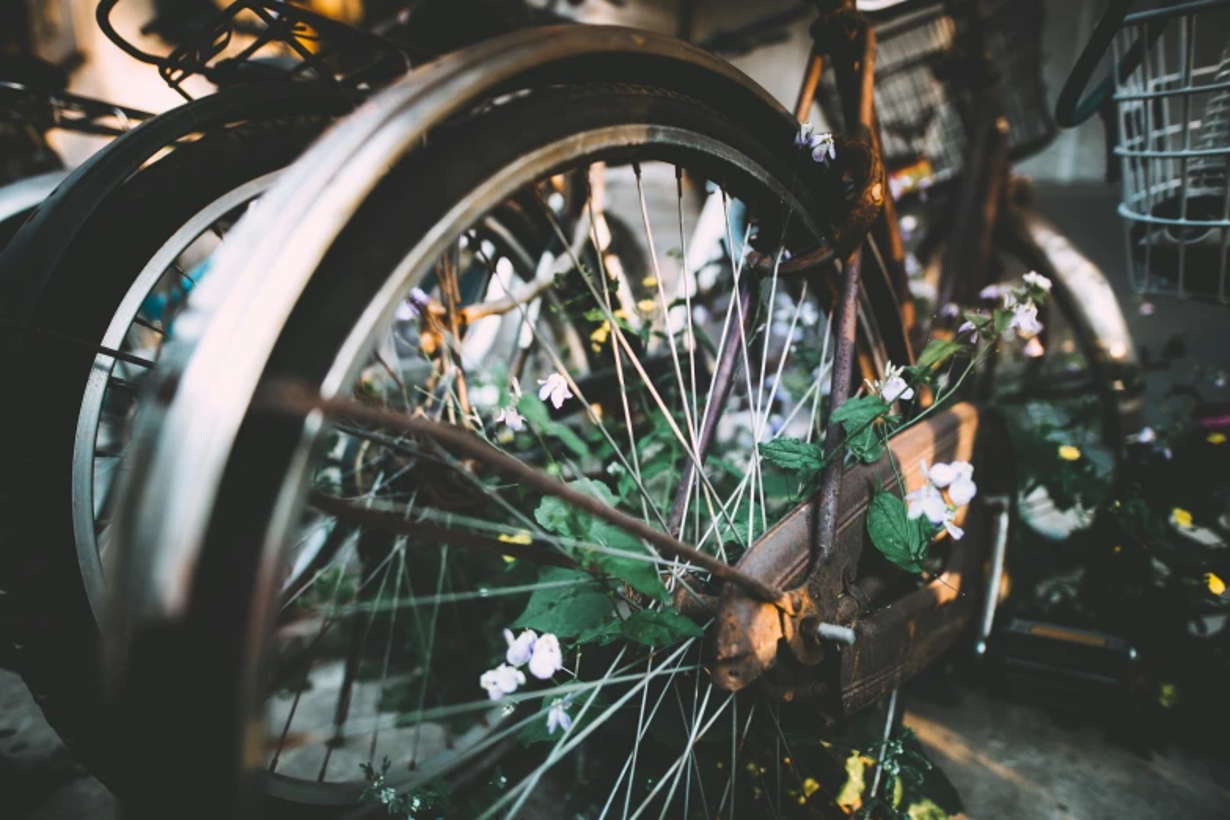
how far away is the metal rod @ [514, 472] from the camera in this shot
0.430 m
